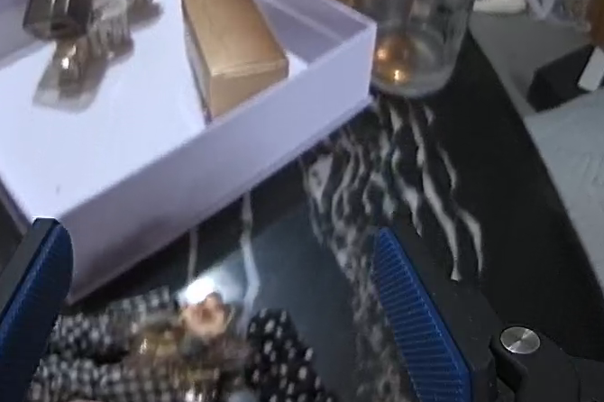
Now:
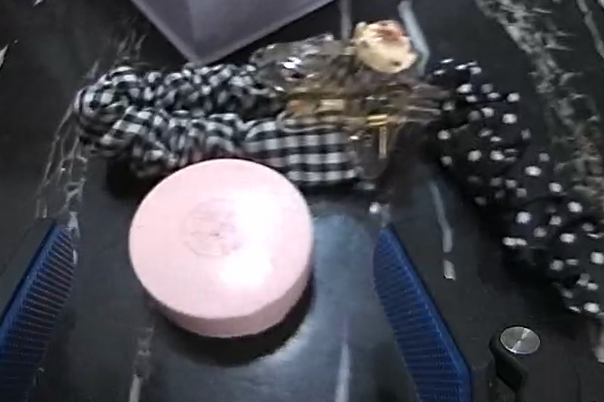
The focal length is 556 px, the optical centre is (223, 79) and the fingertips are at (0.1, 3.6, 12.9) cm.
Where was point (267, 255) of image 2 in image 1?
out of view
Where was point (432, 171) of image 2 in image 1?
[250, 398]
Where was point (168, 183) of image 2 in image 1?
out of view
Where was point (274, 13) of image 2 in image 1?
[130, 255]
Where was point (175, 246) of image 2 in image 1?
out of view
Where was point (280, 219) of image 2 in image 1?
out of view
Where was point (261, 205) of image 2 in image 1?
out of view
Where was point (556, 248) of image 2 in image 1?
out of view
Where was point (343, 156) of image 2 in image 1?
[174, 396]
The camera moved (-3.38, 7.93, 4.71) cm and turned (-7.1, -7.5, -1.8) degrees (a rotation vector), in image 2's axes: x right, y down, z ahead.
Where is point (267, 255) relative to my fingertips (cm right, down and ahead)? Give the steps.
In image 1: out of view, so can't triangulate
Estimated depth ≈ 13.8 cm
Right of the camera = (x - centre x) · depth / focal length = (267 - 223) · 13.8 / 556 = 1.1 cm
Down from the camera = (y - centre y) · depth / focal length = (255 - 79) · 13.8 / 556 = 4.4 cm
Offset = (right, down, depth) - fingertips = (1.1, 4.4, 13.8) - (0.1, 3.6, 12.9) = (1.0, 0.8, 0.9) cm
Between the fingers? maybe
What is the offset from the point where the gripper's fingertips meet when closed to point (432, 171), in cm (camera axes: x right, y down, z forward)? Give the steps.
In image 1: (250, 398)
Lens distortion: too large to triangulate
Estimated depth ≈ 17.4 cm
Right of the camera ≈ 6.9 cm
Down from the camera ≈ 3.1 cm
Offset = (right, down, depth) - fingertips = (6.9, 3.1, 17.4) - (0.1, 3.6, 12.9) = (6.8, -0.5, 4.5) cm
Between the fingers? no
